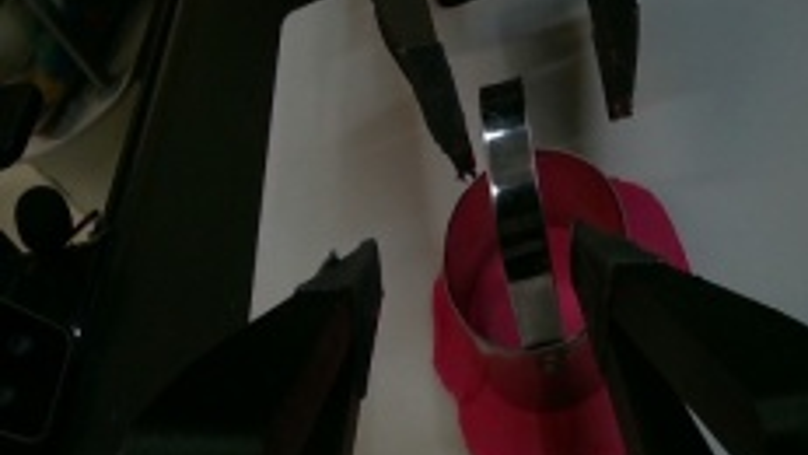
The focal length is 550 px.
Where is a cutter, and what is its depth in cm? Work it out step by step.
Location: (515, 222)
Opposite edges: (498, 217), (539, 210)
Apparent span = sqrt((539 - 498)**2 + (217 - 210)**2) = 42 px
True span ~ 1.0 cm
Distance = focal length * true span / apparent span = 550 * 1.0 / 42 = 13.1 cm
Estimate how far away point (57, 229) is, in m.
0.291
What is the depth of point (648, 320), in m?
0.102
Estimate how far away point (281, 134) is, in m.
0.298
